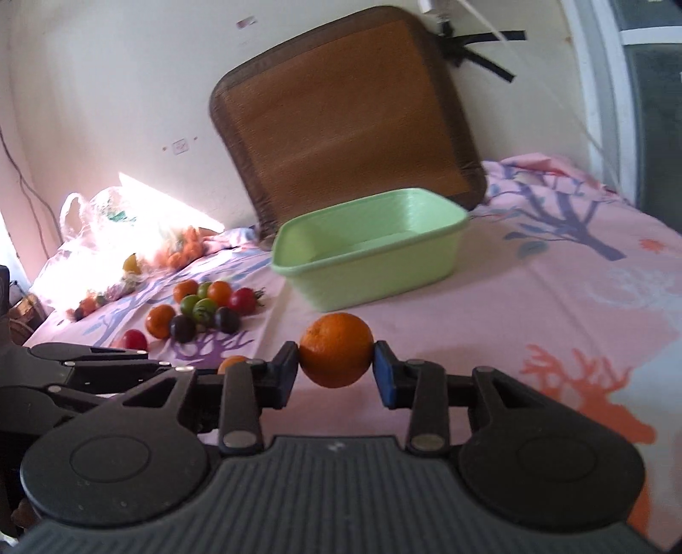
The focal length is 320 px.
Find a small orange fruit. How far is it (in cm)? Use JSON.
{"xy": [337, 347], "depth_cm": 12.5}
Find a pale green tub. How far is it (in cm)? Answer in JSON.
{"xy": [356, 231], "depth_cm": 38.3}
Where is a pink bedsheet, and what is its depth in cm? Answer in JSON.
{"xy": [562, 293], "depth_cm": 19.5}
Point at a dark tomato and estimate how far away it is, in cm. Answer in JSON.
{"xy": [242, 301], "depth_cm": 29.7}
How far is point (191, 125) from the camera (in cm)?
49.0
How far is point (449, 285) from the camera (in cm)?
25.1
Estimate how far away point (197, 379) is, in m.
0.084
